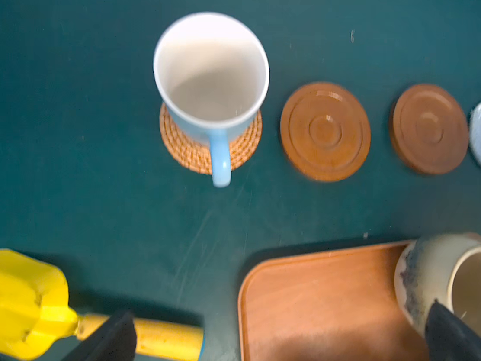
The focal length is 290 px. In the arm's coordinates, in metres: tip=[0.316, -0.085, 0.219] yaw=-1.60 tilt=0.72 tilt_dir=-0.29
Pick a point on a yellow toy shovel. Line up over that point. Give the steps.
Yellow toy shovel: at (13, 314)
Going straight down, the gripper lands at: (229, 254)
Error right in the picture ≈ -0.168 m
Error up in the picture ≈ -0.035 m
Picture right, in the arm's axes = (cos(yaw), sin(yaw)) = (cos(-1.60), sin(-1.60)) = (-0.029, -1.000)
Picture up, in the arm's axes = (-sin(yaw), cos(yaw)) = (1.000, -0.029)
Move = error right × picture right + error up × picture up = -0.168 × (-0.029, -1.000) + (-0.035) × (1.000, -0.029) = (-0.030, 0.169) m
New position = tip + move = (0.316, -0.085) + (-0.030, 0.169) = (0.286, 0.084) m
Distance to move = √((-0.030)² + 0.169²) = 0.172 m
Lined up already (within 0.02 m)? 0.172 ≥ 0.02, so no
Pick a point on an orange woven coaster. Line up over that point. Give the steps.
Orange woven coaster: at (186, 150)
Going straight down, the gripper lands at: (229, 254)
Error right in the picture ≈ -0.047 m
Error up in the picture ≈ 0.096 m
Picture right, in the arm's axes = (cos(yaw), sin(yaw)) = (cos(-1.60), sin(-1.60)) = (-0.029, -1.000)
Picture up, in the arm's axes = (-sin(yaw), cos(yaw)) = (1.000, -0.029)
Move = error right × picture right + error up × picture up = -0.047 × (-0.029, -1.000) + 0.096 × (1.000, -0.029) = (0.097, 0.044) m
New position = tip + move = (0.316, -0.085) + (0.097, 0.044) = (0.413, -0.041) m
Distance to move = √(0.097² + 0.044²) = 0.107 m
Lined up already (within 0.02 m)? 0.107 ≥ 0.02, so no
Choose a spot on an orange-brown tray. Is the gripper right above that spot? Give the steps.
Orange-brown tray: at (325, 328)
Going straight down, the gripper lands at: (229, 254)
Error right in the picture ≈ 0.098 m
Error up in the picture ≈ -0.069 m
Picture right, in the arm's axes = (cos(yaw), sin(yaw)) = (cos(-1.60), sin(-1.60)) = (-0.029, -1.000)
Picture up, in the arm's axes = (-sin(yaw), cos(yaw)) = (1.000, -0.029)
Move = error right × picture right + error up × picture up = 0.098 × (-0.029, -1.000) + (-0.069) × (1.000, -0.029) = (-0.072, -0.096) m
New position = tip + move = (0.316, -0.085) + (-0.072, -0.096) = (0.244, -0.181) m
Distance to move = √((-0.072)² + (-0.096)²) = 0.120 m
Lined up (within 0.02 m)? 0.120 ≥ 0.02, so no
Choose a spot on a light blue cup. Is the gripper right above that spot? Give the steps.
Light blue cup: at (210, 54)
Going straight down, the gripper lands at: (229, 254)
Error right in the picture ≈ -0.028 m
Error up in the picture ≈ 0.160 m
Picture right, in the arm's axes = (cos(yaw), sin(yaw)) = (cos(-1.60), sin(-1.60)) = (-0.029, -1.000)
Picture up, in the arm's axes = (-sin(yaw), cos(yaw)) = (1.000, -0.029)
Move = error right × picture right + error up × picture up = -0.028 × (-0.029, -1.000) + 0.160 × (1.000, -0.029) = (0.161, 0.023) m
New position = tip + move = (0.316, -0.085) + (0.161, 0.023) = (0.477, -0.062) m
Distance to move = √(0.161² + 0.023²) = 0.163 m
Lined up (within 0.02 m)? 0.163 ≥ 0.02, so no
